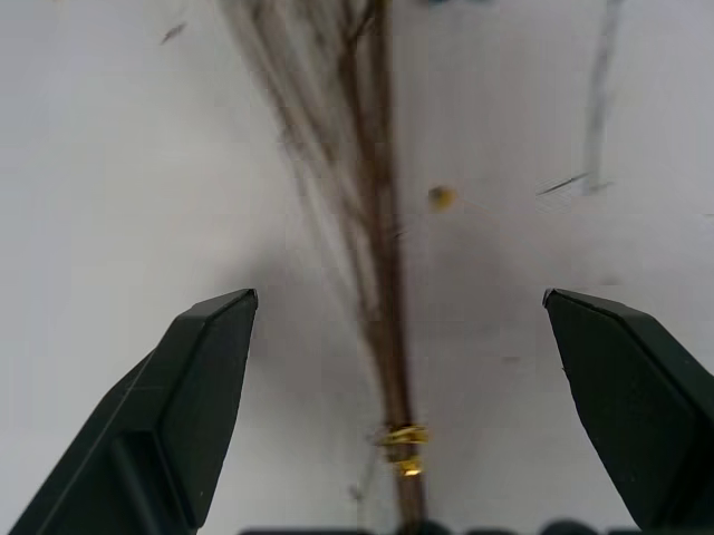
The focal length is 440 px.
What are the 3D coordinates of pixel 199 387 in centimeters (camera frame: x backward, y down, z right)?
(-7.1, 1.9, -2.6)

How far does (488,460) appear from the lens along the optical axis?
109mm

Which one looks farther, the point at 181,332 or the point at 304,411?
the point at 304,411

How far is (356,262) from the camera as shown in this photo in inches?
4.58

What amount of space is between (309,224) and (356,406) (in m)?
0.049

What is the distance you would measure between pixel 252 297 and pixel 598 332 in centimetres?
7.7

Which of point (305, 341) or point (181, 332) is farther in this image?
point (305, 341)

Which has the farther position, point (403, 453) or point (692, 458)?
point (403, 453)

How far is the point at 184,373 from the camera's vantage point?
0.067 metres

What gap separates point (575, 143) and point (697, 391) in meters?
0.079

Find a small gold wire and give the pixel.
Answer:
[403, 438]

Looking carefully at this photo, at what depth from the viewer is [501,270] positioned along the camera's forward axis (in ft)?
0.387

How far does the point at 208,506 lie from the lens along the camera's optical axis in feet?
0.244

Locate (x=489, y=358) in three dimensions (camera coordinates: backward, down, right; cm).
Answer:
(-11.4, 2.3, 3.4)

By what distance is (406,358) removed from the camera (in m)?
0.116

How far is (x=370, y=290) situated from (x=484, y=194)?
0.040 m

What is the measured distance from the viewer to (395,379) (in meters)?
0.116

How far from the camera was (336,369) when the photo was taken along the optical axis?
11.4 centimetres
